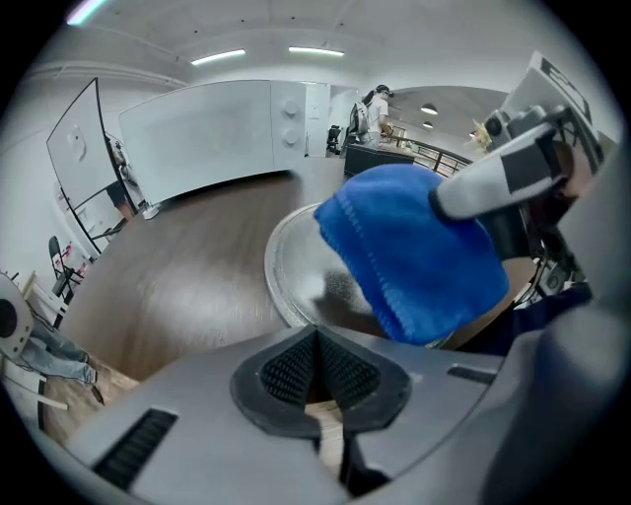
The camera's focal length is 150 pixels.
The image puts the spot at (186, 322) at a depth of 112 mm.
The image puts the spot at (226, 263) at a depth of 168 mm.
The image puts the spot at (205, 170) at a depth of 291 mm.
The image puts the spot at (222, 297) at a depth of 136 mm.
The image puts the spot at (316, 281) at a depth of 152 mm.
